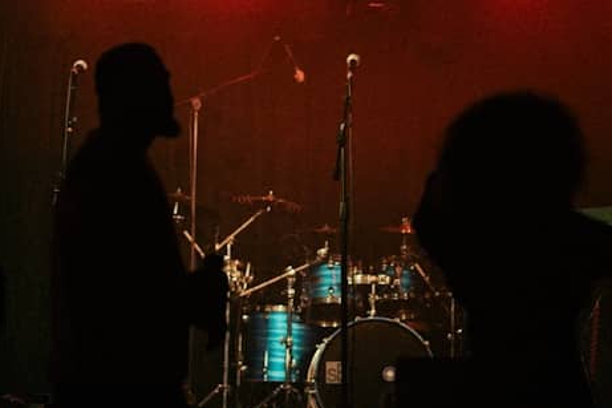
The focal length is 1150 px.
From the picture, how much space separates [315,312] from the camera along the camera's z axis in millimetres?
9192

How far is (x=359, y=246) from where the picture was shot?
10.5 m

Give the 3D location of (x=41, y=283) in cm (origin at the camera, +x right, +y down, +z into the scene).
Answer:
(-224, 68, 988)

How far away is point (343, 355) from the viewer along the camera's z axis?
6.42 meters

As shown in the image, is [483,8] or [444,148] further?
[483,8]

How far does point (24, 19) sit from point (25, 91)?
623 millimetres

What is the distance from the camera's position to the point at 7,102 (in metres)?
10.2

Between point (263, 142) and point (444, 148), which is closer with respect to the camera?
point (444, 148)

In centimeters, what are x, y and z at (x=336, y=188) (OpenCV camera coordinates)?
(28, -15, 1065)

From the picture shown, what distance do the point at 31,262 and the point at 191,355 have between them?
5.54 ft

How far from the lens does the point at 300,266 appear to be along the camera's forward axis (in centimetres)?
978

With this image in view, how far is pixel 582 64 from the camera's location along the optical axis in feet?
33.6

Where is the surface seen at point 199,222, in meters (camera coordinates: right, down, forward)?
(-0.93, 0.16, 10.13)

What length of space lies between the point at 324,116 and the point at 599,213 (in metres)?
4.81

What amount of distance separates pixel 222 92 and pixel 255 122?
41 cm

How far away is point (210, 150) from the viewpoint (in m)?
10.6

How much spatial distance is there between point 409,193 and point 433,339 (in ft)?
6.71

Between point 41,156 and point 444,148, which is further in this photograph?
point 41,156

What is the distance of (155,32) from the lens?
10.3m

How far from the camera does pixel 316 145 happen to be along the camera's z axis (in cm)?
1072

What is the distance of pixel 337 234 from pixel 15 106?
10.2ft
